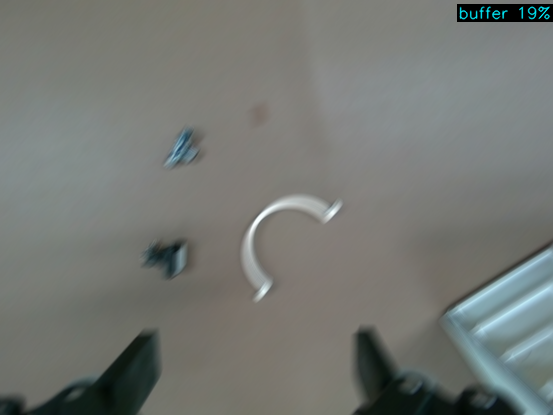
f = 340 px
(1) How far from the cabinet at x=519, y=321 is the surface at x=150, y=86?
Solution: 66.5 cm
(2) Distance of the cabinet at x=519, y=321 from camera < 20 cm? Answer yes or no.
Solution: No
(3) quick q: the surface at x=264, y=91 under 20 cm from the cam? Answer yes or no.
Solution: No
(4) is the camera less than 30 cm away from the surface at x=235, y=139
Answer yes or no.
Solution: No
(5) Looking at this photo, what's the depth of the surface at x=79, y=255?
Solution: 55.7 cm
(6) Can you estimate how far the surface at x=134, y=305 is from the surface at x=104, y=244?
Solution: 11.6 cm
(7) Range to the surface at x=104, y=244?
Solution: 55.5 cm
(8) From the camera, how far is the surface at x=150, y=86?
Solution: 52.1 cm
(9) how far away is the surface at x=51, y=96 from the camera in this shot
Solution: 52.1 cm
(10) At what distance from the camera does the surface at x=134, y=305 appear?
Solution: 57.0 cm
